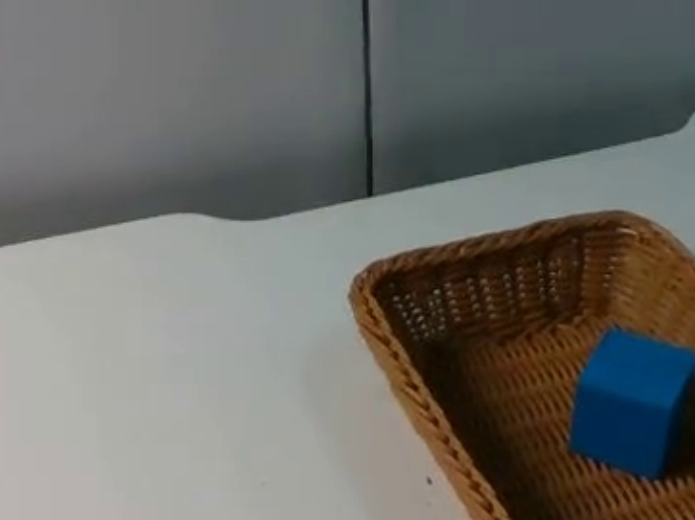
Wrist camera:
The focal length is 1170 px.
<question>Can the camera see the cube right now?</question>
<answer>yes</answer>
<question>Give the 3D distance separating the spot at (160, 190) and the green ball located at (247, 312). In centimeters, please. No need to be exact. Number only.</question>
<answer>green ball not visible</answer>
